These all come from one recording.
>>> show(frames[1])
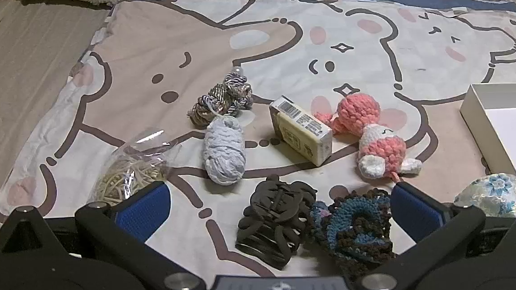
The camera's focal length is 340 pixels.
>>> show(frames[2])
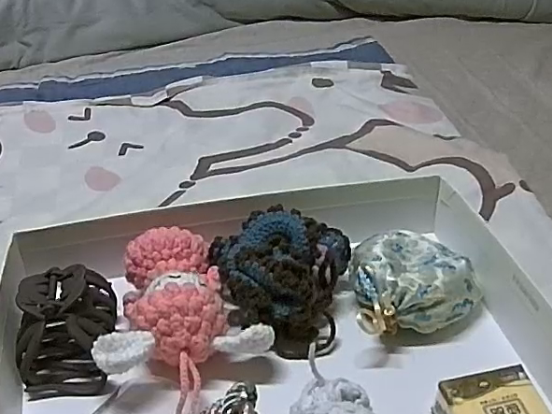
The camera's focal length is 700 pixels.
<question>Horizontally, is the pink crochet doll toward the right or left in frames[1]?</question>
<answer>right</answer>
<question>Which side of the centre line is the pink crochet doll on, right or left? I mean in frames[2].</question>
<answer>left</answer>
